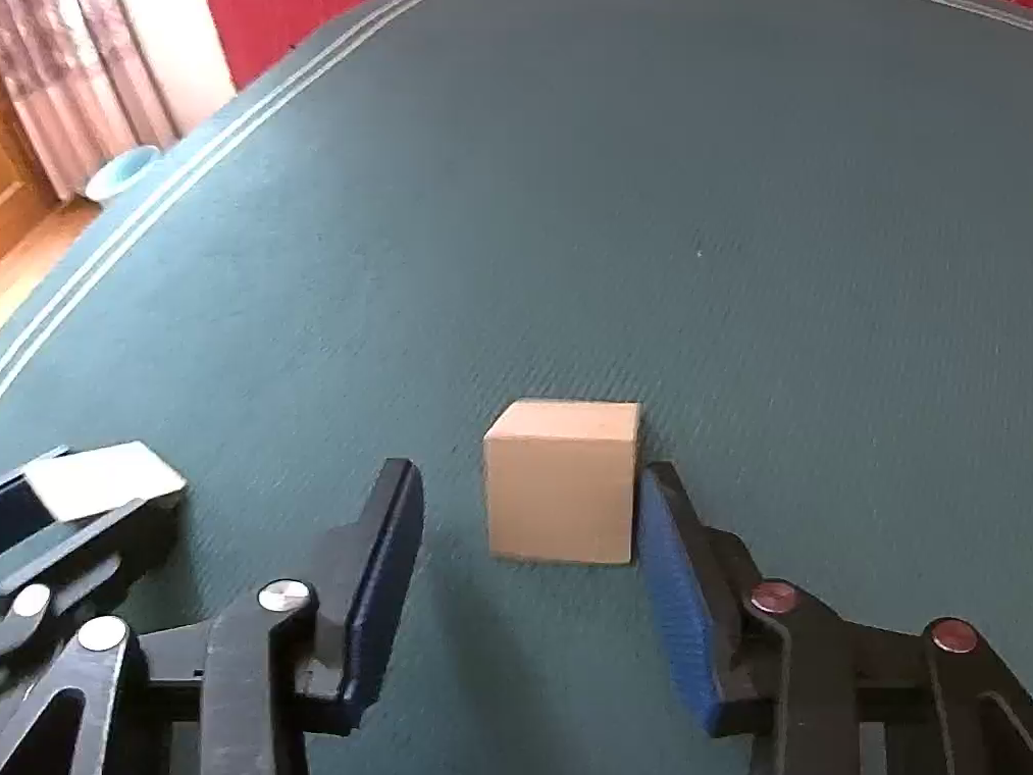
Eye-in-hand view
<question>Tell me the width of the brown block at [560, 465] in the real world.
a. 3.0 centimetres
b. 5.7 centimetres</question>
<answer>a. 3.0 centimetres</answer>
